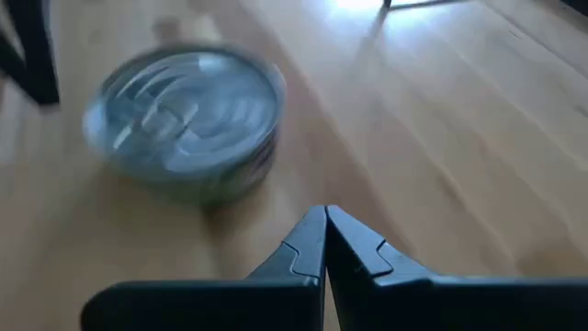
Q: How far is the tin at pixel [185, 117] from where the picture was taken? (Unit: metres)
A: Approx. 0.140 m.
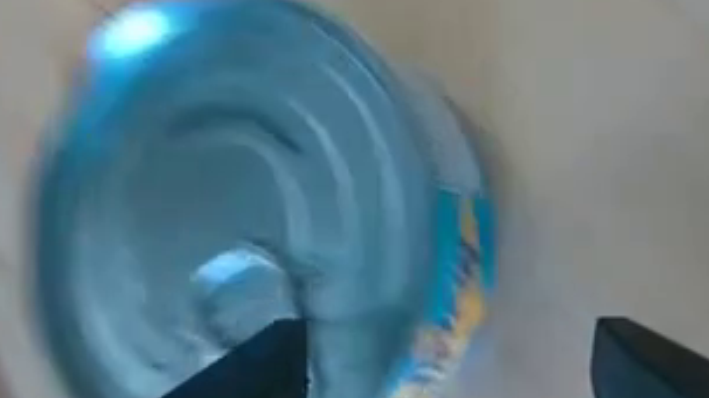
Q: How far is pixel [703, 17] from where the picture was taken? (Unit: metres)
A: Approx. 0.127 m.
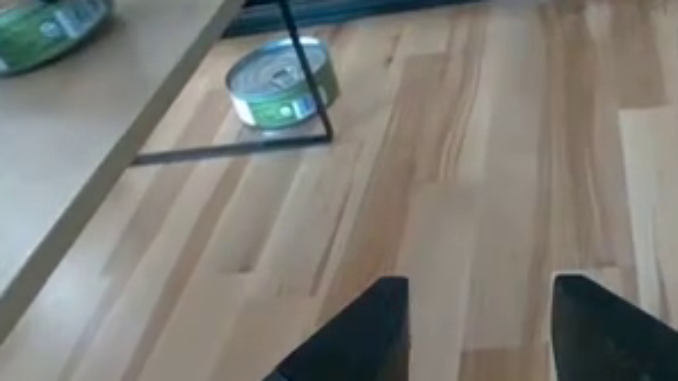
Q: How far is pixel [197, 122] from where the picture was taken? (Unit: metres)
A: Approx. 0.630 m.
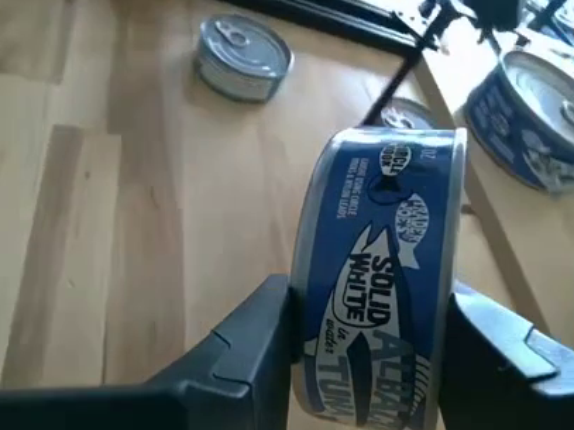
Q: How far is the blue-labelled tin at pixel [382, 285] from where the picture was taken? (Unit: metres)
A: Approx. 0.091 m.
